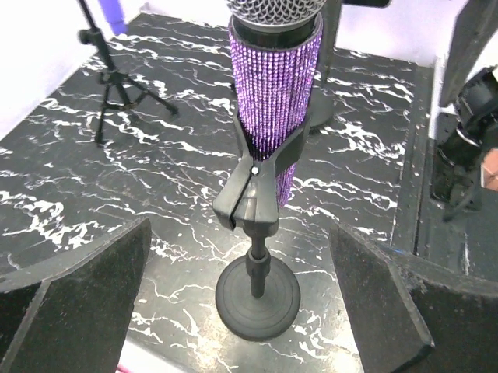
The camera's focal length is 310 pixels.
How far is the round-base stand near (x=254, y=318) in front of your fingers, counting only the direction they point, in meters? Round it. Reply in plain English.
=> In the gripper's forward direction, the gap from the tips to the round-base stand near (x=254, y=318) measures 0.03 m.
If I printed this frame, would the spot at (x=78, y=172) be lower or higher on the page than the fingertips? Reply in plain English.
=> In the frame, the spot at (x=78, y=172) appears higher than the fingertips.
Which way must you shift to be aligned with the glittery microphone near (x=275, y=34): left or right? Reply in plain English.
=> To bring the tool in line with the glittery microphone near (x=275, y=34), nudge it right.
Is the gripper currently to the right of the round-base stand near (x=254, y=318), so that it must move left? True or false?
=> False
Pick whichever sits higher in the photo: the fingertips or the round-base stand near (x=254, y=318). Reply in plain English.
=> In the photo, the fingertips appear higher than the round-base stand near (x=254, y=318).
